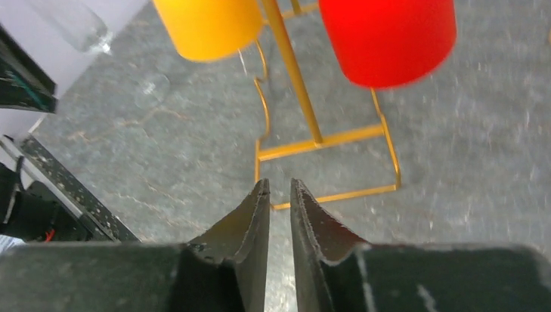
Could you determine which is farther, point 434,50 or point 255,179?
point 255,179

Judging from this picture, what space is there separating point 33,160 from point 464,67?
2.434ft

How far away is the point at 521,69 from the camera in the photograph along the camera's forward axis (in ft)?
1.203

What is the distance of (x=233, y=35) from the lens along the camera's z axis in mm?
267

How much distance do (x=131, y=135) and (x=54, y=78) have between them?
0.337 metres

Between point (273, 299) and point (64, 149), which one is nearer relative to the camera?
point (273, 299)

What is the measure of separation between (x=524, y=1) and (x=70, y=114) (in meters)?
0.776

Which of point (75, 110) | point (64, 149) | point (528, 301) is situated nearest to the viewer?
point (528, 301)

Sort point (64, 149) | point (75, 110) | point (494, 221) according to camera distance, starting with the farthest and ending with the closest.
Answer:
point (75, 110)
point (64, 149)
point (494, 221)

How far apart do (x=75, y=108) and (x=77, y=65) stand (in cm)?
15.6

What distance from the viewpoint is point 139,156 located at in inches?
20.72

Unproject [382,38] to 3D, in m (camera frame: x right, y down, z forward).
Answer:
(0.063, -0.070, 0.190)

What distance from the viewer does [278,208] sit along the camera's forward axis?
398 millimetres

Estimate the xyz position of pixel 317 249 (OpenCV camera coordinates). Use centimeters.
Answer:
(0.9, 2.0, 7.0)

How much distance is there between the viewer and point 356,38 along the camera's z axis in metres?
0.198

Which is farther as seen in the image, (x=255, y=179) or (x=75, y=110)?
(x=75, y=110)

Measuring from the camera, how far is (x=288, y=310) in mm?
343

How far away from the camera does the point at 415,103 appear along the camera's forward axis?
0.396 meters

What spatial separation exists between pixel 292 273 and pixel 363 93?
0.244 metres

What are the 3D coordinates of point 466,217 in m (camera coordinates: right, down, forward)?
(0.191, 0.062, 0.321)

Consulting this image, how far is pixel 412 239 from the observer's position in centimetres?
33.0

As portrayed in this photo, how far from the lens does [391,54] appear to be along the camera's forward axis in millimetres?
197

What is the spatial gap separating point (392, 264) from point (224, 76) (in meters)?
0.534
